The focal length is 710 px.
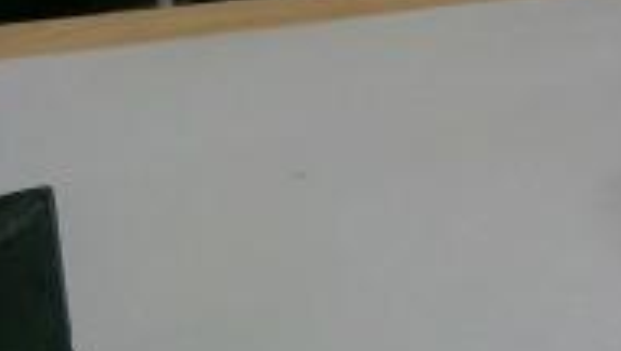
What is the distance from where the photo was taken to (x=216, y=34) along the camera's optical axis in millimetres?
470

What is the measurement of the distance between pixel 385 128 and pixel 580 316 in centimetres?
13.8

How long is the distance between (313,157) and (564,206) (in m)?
0.11

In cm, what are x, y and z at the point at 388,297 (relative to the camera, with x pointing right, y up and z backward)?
(2.8, -4.3, -24.9)

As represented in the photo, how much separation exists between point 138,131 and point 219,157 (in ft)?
0.15

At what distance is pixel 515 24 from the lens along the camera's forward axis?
453mm

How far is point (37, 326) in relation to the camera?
0.08 meters

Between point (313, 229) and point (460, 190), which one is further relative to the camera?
point (460, 190)

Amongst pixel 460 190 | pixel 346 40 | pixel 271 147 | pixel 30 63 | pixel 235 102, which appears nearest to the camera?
pixel 460 190

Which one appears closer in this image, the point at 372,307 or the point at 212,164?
the point at 372,307

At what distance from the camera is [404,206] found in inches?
11.52

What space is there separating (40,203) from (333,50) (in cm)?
34.2

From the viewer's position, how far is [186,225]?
0.28 metres

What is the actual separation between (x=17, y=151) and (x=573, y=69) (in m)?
0.30

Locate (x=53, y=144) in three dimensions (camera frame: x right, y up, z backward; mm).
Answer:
(-116, 14, -326)

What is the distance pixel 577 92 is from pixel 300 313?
0.22m

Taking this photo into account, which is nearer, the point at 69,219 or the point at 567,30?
the point at 69,219

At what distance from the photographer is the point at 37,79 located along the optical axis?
1.232 feet

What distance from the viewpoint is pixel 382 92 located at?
37.2cm

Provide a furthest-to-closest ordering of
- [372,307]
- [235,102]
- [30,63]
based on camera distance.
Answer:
[30,63] > [235,102] > [372,307]

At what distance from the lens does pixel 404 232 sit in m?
0.28

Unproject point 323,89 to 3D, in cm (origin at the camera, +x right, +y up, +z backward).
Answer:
(0.7, 4.5, -37.3)

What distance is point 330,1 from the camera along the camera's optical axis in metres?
0.53
